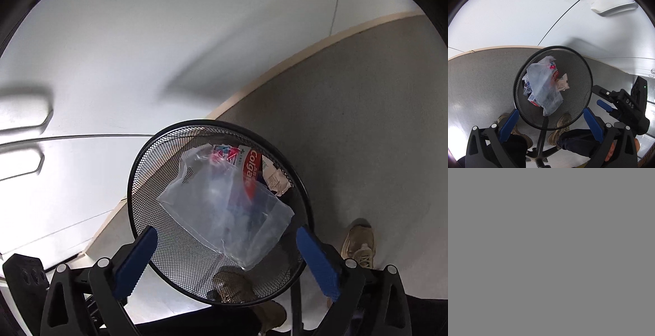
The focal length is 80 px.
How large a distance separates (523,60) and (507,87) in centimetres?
16.8

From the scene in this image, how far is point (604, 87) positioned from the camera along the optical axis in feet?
2.34

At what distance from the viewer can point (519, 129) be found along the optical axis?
0.46 m

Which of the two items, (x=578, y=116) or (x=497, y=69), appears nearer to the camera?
(x=578, y=116)

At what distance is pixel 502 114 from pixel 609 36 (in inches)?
24.59

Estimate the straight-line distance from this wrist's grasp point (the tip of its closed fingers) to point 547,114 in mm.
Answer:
178

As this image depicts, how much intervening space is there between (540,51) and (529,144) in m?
0.49

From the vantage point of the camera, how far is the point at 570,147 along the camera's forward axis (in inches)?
12.19

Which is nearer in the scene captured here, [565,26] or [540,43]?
[565,26]

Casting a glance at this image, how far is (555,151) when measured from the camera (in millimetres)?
420

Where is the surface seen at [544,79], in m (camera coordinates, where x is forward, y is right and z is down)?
(0.329, -0.026, -0.025)

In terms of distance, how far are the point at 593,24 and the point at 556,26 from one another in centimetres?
9.9

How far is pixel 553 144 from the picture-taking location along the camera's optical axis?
1.530 ft

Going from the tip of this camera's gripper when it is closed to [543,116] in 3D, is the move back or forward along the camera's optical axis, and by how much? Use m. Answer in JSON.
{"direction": "forward", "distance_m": 0.154}

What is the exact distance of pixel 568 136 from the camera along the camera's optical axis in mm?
377

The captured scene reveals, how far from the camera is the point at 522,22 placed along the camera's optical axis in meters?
0.14

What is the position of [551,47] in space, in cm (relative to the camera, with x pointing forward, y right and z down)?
(18.4, -0.1, -9.4)

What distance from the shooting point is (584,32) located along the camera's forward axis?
0.19 m

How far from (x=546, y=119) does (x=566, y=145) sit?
0.24 meters

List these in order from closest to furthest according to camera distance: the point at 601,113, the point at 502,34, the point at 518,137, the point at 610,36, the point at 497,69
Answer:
the point at 610,36 → the point at 502,34 → the point at 518,137 → the point at 497,69 → the point at 601,113

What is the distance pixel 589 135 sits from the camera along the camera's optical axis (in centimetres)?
28.5

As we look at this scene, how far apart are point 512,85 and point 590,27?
1.412 ft

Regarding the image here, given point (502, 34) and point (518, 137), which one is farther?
point (518, 137)

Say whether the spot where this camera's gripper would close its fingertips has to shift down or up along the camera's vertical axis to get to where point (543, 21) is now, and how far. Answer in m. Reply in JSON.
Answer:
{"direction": "up", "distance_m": 0.193}

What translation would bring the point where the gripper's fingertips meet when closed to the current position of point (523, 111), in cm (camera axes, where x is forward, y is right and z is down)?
(6.8, -7.5, 3.5)

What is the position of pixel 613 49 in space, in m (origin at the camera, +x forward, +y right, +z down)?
(0.246, 0.273, -0.162)

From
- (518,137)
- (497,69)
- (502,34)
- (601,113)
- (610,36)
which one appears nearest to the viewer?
(610,36)
